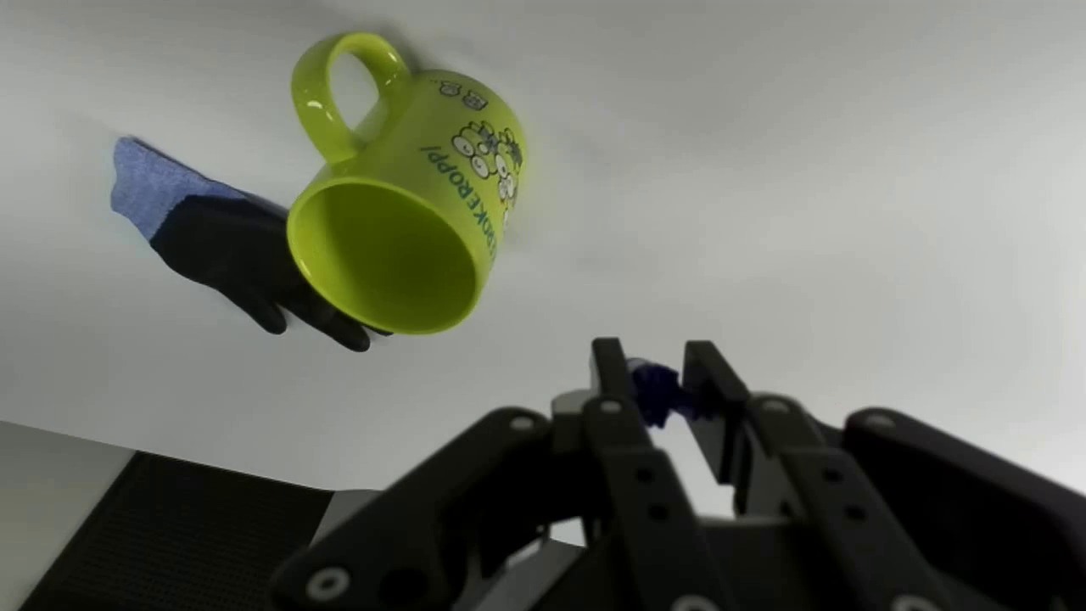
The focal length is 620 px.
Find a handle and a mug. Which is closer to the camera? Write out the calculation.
Handle: pixel (333, 138), depth ≈ 24.7 cm
Mug: pixel (397, 219), depth ≈ 32.3 cm
Compare the depths: 24.7 < 32.3
Closer: handle
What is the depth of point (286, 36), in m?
0.309
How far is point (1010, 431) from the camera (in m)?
0.427
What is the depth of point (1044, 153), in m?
0.286
